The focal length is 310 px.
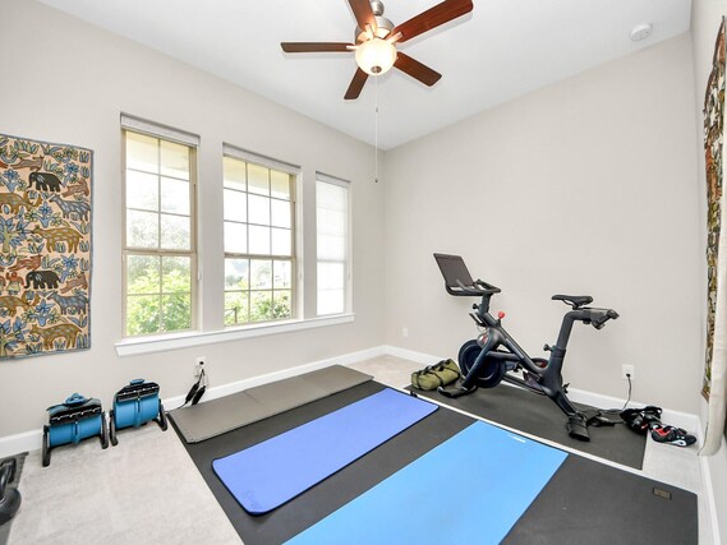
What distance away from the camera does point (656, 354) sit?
8.77 ft

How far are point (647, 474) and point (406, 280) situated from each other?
10.1 ft

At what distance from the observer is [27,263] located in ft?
7.04

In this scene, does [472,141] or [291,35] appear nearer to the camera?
[291,35]

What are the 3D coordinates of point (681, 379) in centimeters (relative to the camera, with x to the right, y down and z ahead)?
(258, 87, 257)

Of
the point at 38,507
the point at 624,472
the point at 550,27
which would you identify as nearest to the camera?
the point at 38,507

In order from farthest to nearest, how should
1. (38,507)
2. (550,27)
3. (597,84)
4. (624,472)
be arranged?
(597,84) > (550,27) > (624,472) > (38,507)

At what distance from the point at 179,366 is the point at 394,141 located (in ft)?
13.0

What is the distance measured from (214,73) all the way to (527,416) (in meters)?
4.41

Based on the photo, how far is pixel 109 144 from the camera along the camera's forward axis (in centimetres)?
248

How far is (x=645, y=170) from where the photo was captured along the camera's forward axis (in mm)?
2715

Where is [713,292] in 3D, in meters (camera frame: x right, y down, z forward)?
(1.61, 0.09, 1.46)

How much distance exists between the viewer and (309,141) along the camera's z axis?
389 cm

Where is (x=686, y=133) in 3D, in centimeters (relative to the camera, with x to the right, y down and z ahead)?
(259, -112, 255)

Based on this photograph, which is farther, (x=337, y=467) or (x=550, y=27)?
(x=550, y=27)

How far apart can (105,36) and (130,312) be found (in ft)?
7.51

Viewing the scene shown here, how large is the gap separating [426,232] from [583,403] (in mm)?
2573

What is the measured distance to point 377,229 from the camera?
189 inches

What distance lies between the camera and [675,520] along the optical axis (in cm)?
165

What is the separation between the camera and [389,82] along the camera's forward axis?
10.4ft

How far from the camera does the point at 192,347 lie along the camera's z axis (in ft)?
9.56

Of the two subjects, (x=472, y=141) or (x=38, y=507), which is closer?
(x=38, y=507)

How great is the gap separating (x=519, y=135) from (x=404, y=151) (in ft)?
5.38
